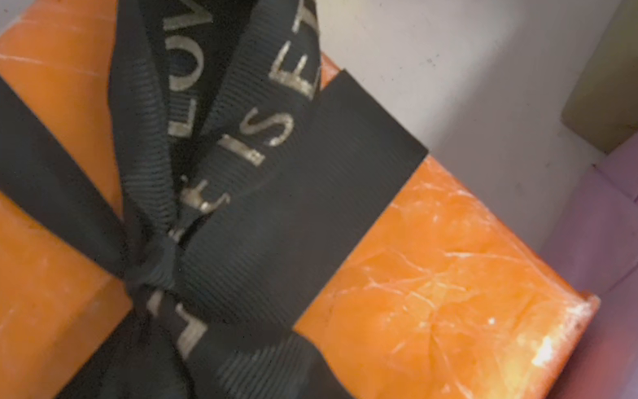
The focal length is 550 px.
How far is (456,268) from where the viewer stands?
11.8 centimetres

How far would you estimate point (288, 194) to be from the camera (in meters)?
0.11

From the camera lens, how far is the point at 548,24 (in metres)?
0.23

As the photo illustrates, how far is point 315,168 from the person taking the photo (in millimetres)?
110

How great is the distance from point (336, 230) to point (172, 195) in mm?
35

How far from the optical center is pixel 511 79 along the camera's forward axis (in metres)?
0.22

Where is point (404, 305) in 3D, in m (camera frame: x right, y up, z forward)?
(0.017, -0.020, 0.114)

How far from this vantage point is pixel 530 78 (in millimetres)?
223

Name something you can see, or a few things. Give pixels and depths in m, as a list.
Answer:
- black lettered ribbon bow (230, 138): 0.098 m

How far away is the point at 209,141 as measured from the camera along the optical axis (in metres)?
0.10

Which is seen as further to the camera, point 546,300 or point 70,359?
point 546,300

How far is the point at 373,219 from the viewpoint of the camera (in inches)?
4.58

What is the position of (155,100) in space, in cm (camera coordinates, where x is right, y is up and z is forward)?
(-2.9, 1.6, 9.3)

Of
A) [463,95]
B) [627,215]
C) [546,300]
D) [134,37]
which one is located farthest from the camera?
[463,95]

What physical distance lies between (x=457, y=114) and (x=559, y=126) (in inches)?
1.63

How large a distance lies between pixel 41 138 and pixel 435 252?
8.4 cm

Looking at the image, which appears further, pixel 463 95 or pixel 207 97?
pixel 463 95

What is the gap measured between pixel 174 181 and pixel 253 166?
0.048 feet
